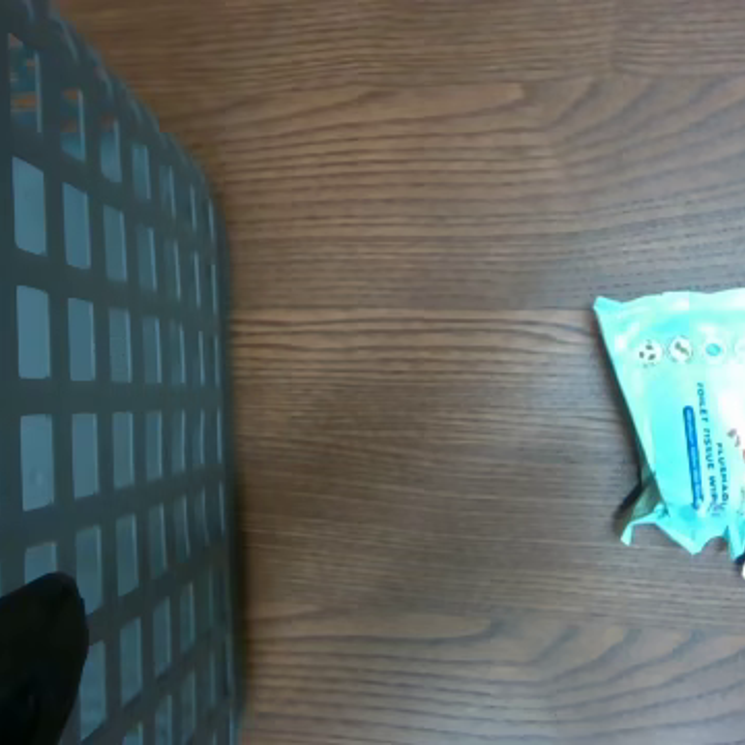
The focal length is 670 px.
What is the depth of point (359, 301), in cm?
36.9
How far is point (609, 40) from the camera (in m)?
0.353
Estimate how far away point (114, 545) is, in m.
0.230
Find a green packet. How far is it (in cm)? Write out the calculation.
Pixel: (683, 338)
Endpoints: (684, 293), (701, 549)
Apparent span = sqrt((701 - 684)^2 + (549 - 293)^2) = 257 px
Actual span ≈ 12.1 cm
Depth = focal length * actual span / apparent span = 670 * 12.1 / 257 = 31.5 cm
